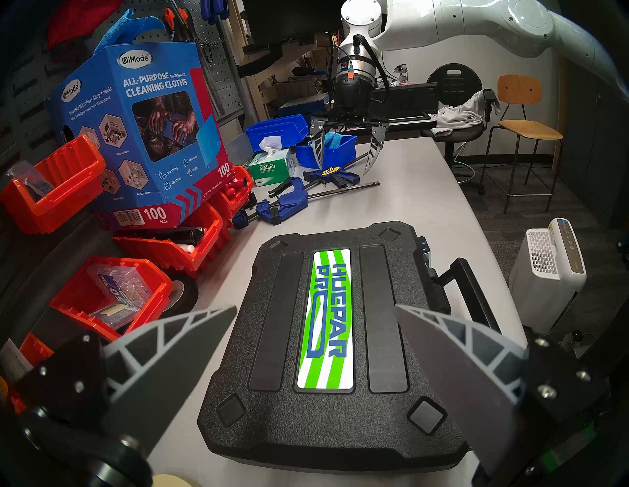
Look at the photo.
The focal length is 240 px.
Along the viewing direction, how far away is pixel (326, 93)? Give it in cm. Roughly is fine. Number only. 107
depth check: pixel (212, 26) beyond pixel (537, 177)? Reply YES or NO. NO
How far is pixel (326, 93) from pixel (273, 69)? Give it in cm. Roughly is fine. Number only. 27
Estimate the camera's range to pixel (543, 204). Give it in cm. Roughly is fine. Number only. 165
